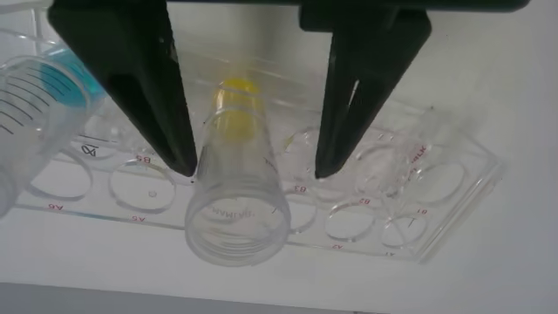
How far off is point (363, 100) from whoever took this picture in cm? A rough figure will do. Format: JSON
{"estimate_cm": 9}

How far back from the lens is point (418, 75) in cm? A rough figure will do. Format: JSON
{"estimate_cm": 19}

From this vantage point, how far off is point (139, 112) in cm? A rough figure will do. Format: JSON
{"estimate_cm": 10}

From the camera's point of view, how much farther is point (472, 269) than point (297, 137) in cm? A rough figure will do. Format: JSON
{"estimate_cm": 12}

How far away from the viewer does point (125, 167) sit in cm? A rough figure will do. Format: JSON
{"estimate_cm": 21}

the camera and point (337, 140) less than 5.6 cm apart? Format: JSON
{"estimate": false}

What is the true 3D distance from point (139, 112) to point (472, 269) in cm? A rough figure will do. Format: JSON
{"estimate_cm": 38}

